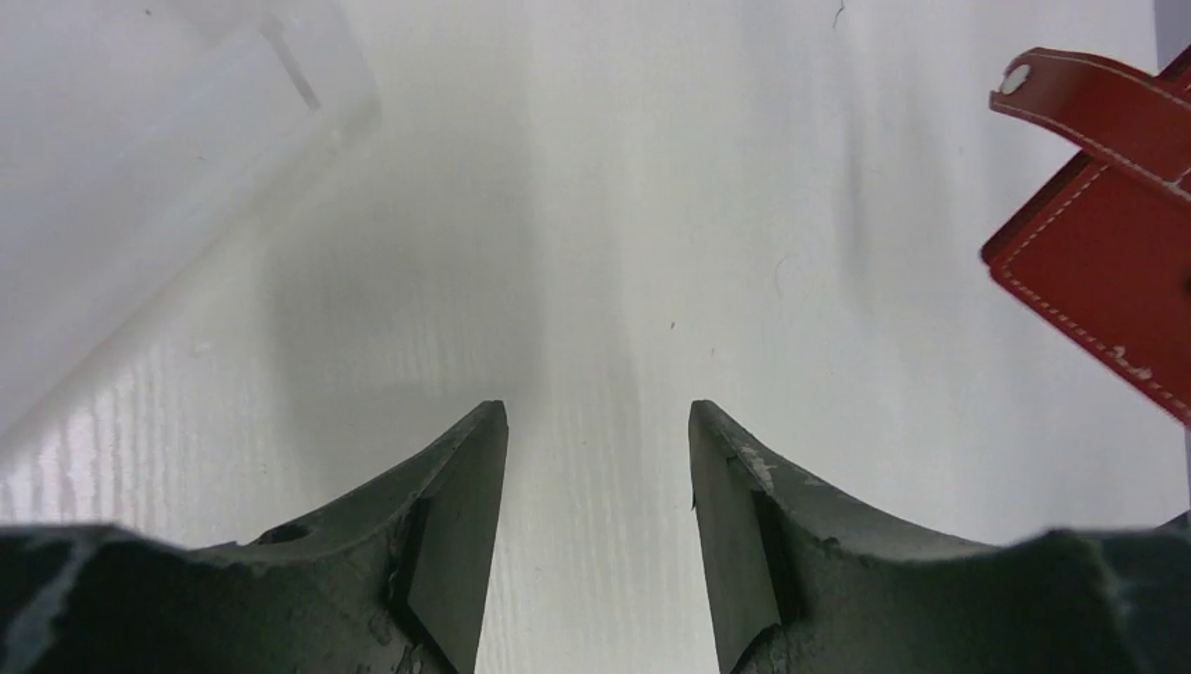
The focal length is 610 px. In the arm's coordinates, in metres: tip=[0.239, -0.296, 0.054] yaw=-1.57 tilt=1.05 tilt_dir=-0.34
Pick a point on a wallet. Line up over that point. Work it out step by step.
Wallet: pixel (1089, 253)
Spot straight below the gripper: (523, 408)
Error right in the image ~ 0.131 m
Error up in the image ~ 0.044 m
Image right, in the arm's axes = (cos(yaw), sin(yaw)) = (cos(-1.57), sin(-1.57)) = (0.001, -1.000)
Image up, in the arm's axes = (-sin(yaw), cos(yaw)) = (1.000, 0.001)
Move = error right * image right + error up * image up = 0.131 * (0.001, -1.000) + 0.044 * (1.000, 0.001) = (0.044, -0.131) m
New position = tip + move = (0.239, -0.296) + (0.044, -0.131) = (0.283, -0.427) m
Distance to move = sqrt(0.044**2 + (-0.131)**2) = 0.138 m
Lined up before the move (within 0.02 m)? 0.138 >= 0.02, so no
